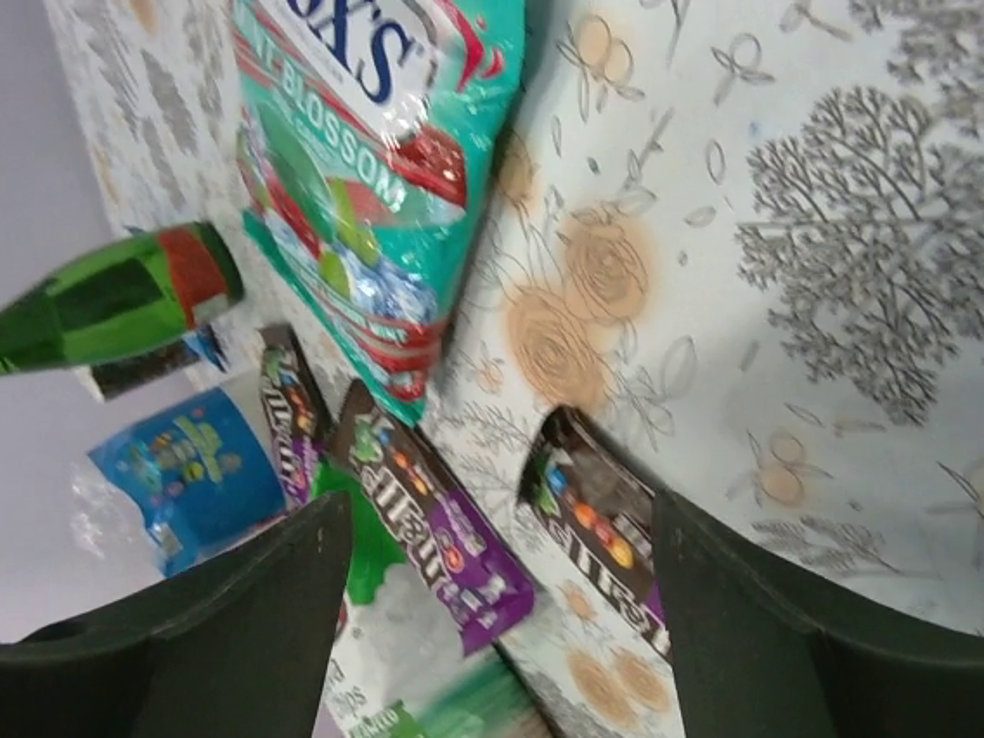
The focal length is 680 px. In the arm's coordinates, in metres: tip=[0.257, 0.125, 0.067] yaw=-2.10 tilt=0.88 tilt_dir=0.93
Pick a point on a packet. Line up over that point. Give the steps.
Packet: at (602, 525)
Going straight down, the gripper lands at: (672, 395)
Offset right in the image: about -0.003 m
Offset up in the image: about -0.045 m
Image right, in the arm's axes = (cos(yaw), sin(yaw)) = (cos(-2.10), sin(-2.10)) = (-0.505, -0.863)
Image up, in the arm's axes = (-sin(yaw), cos(yaw)) = (0.863, -0.505)
Move = offset right * image right + offset up * image up = -0.003 * (-0.505, -0.863) + (-0.045) * (0.863, -0.505) = (-0.037, 0.025) m
Goal = tip + move = (0.257, 0.125) + (-0.037, 0.025) = (0.220, 0.150) m
Distance to move = sqrt((-0.037)^2 + 0.025^2) = 0.045 m
Lined up before moving (within 0.02 m)? 0.045 >= 0.02, so no
